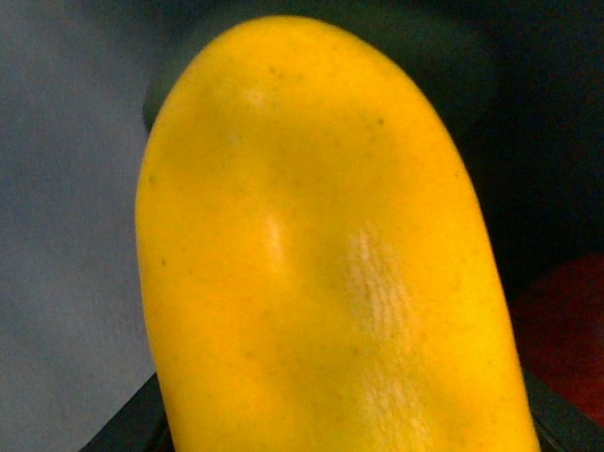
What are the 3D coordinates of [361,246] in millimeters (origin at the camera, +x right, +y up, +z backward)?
(8, -3, -62)

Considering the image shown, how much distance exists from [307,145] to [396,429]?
0.132 feet

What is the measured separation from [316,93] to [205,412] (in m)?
0.047

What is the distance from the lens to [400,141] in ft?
0.209

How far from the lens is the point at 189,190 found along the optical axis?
64mm

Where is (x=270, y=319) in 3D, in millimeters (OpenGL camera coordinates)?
(-4, -13, -61)

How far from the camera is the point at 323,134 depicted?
0.062 metres

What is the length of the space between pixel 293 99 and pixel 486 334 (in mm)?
42

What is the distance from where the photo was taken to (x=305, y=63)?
0.064 m

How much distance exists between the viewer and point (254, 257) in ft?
0.202

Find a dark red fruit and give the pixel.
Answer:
(601, 336)

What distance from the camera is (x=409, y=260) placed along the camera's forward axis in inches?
2.43

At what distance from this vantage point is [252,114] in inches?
2.47

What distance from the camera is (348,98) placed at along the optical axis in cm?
6.4
